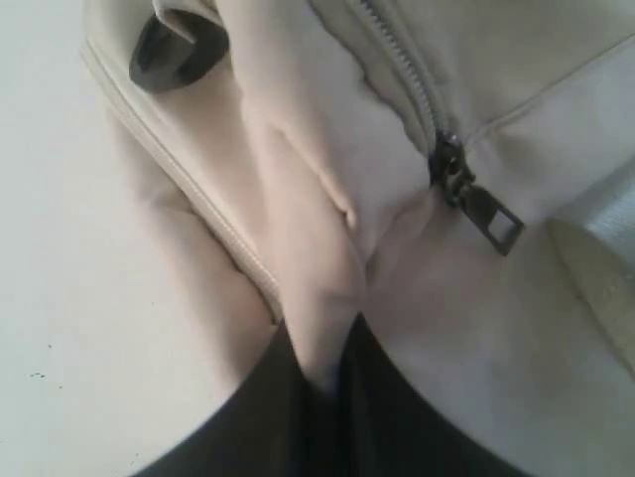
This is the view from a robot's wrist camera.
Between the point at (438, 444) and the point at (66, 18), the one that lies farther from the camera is the point at (66, 18).
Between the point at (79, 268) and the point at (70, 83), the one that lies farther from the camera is the point at (70, 83).
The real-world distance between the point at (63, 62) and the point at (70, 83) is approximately 24 millimeters.
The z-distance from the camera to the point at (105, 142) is 326 millimeters.
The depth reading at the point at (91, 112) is 339 millimeters.
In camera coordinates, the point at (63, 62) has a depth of 363 millimeters.
